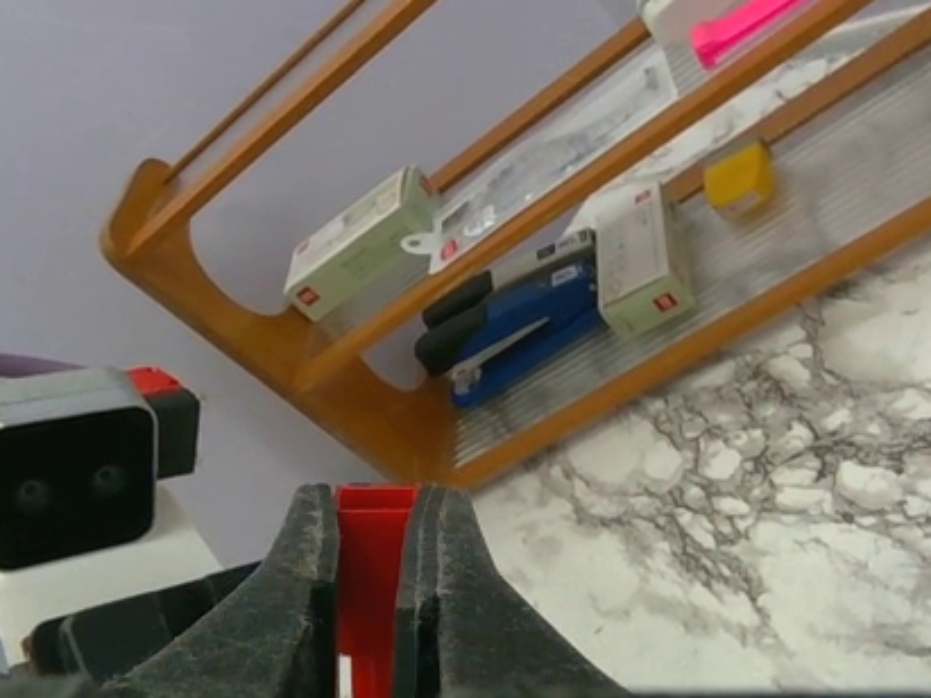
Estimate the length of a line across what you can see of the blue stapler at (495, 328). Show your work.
True size ≈ 15.0 cm
Edges: (428, 372), (594, 265)
Size in the image = sqrt((594 - 428)^2 + (372 - 265)^2) = 197 px
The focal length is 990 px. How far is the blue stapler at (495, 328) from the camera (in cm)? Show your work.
Depth = focal length * true size / size in the image = 990 * 15.0 / 197 = 75.4 cm
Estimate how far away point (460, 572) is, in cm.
10.5
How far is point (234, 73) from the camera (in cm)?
73.1
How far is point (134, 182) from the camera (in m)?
0.61
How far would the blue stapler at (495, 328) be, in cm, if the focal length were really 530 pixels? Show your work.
Depth = focal length * true size / size in the image = 530 * 15.0 / 197 = 40.4 cm
